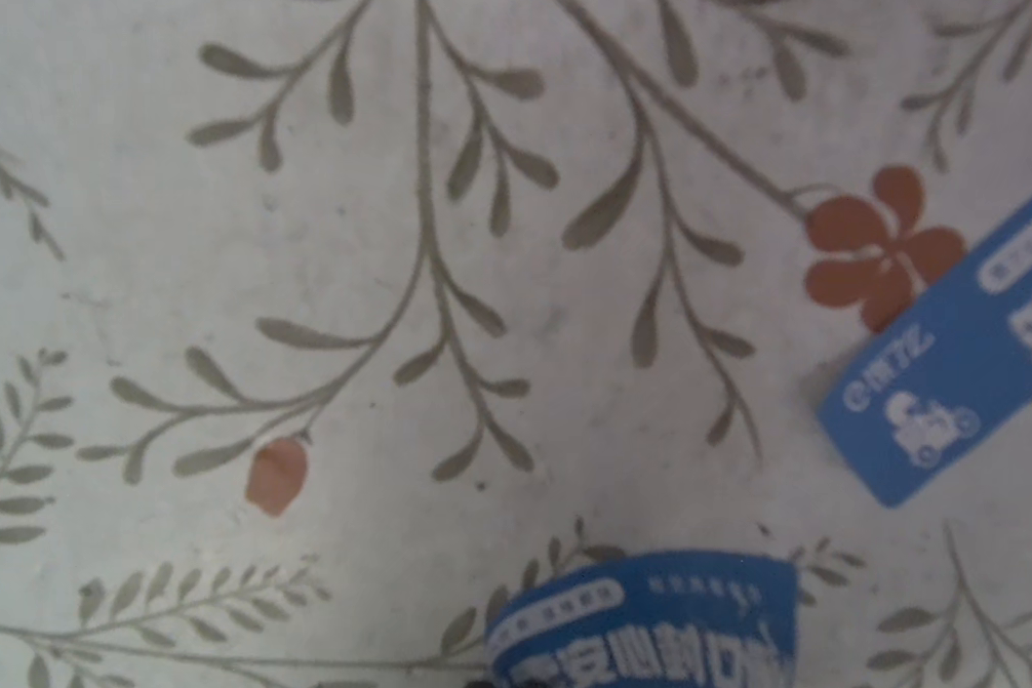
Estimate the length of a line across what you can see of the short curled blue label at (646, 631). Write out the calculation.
Physical size: about 4.1 cm
Edge pixels: (509, 605), (795, 660)
Size in pixels = sqrt((795 - 509)^2 + (660 - 605)^2) = 291 px
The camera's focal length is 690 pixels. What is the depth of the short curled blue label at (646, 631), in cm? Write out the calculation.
Depth = focal length * physical size / size in pixels = 690 * 4.1 / 291 = 9.7 cm
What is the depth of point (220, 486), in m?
0.092
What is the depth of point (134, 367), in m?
0.089
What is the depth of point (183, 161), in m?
0.082
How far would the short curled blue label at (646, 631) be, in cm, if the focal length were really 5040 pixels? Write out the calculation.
Depth = focal length * physical size / size in pixels = 5040 * 4.1 / 291 = 71.0 cm
